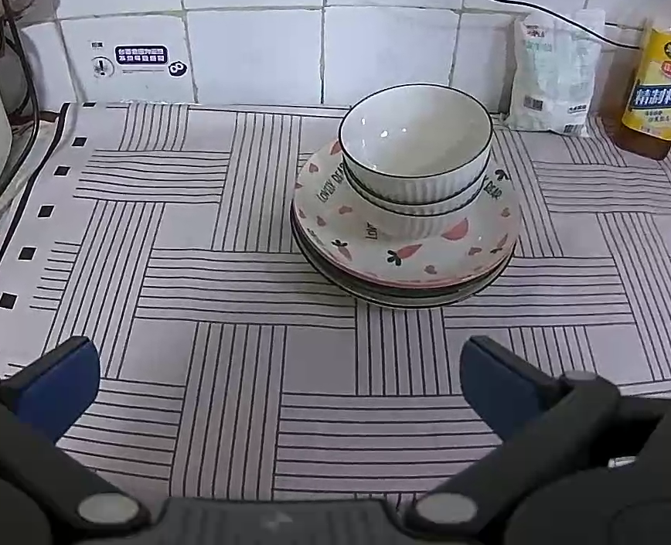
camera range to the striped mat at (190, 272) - 499 millimeters
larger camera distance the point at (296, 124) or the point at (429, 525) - the point at (296, 124)
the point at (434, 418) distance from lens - 426 millimeters
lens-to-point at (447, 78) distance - 661 millimeters
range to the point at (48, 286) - 476 millimeters
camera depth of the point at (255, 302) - 483 millimeters
